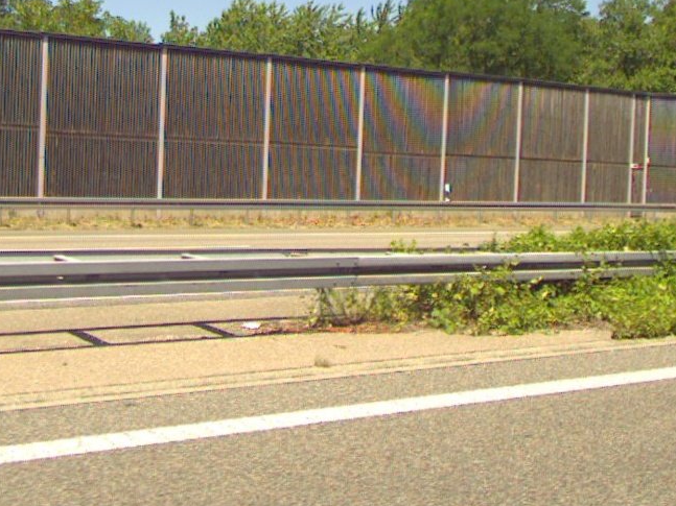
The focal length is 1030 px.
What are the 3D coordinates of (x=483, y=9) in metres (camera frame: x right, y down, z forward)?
(6.87, -11.29, 50.56)

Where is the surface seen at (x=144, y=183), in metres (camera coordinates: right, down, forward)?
(-6.02, -2.06, 31.41)

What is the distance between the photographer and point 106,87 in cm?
3020

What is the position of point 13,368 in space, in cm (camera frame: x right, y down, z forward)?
(-240, 83, 743)

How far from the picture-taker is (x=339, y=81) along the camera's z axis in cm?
3589

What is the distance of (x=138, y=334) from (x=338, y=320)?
2124 millimetres

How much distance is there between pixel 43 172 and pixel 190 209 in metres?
5.23

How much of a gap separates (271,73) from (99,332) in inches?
1025

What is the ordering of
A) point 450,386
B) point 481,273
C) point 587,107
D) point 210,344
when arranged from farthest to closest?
1. point 587,107
2. point 481,273
3. point 210,344
4. point 450,386

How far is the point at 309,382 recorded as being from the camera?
7.53 meters

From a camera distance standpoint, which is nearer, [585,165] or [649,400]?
[649,400]

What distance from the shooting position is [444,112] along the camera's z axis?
129 feet

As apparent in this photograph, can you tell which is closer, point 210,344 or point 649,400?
point 649,400

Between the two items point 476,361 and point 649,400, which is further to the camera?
point 476,361

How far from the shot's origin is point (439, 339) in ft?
31.3

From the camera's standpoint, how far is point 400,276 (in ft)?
35.8

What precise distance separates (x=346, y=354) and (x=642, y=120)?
133 ft

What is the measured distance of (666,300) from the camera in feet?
20.1

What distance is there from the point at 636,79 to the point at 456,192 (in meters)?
13.6

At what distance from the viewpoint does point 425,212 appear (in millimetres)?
36959

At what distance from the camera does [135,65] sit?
30812mm

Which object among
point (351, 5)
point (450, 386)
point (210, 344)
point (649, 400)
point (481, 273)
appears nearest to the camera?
point (649, 400)

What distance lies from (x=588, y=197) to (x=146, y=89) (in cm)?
1870
